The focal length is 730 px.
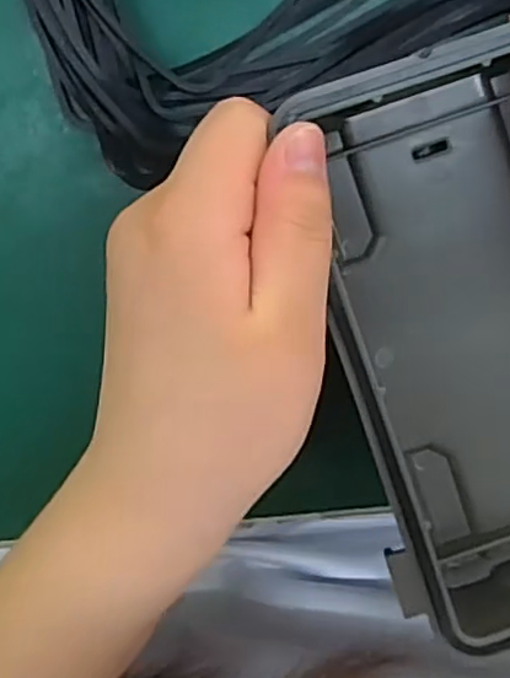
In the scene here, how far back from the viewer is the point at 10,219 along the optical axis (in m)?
0.253

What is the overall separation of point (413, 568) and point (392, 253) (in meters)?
0.092

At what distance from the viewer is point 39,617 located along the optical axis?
0.223 meters

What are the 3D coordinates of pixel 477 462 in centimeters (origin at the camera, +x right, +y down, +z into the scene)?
(7.3, 3.8, 24.9)

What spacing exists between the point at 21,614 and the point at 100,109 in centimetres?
15.0

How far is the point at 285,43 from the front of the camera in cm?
22.9

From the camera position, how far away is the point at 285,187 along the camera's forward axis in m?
0.182

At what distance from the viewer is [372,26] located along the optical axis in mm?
230

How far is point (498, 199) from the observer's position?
0.225m

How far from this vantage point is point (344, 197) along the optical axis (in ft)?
0.748

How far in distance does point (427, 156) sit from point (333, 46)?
0.050 metres

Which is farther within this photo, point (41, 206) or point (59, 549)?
point (41, 206)

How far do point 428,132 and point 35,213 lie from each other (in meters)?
0.136

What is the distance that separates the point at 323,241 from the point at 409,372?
0.231 ft

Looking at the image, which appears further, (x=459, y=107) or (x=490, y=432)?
(x=490, y=432)

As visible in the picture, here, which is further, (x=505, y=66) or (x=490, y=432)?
(x=490, y=432)

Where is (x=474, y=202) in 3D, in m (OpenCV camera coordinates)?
(0.070, -0.044, 0.226)

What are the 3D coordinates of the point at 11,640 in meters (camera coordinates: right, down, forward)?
(-0.068, 0.082, 0.227)

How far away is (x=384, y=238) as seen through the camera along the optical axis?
23.1cm

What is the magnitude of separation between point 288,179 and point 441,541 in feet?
0.450

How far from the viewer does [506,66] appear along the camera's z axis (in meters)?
0.217
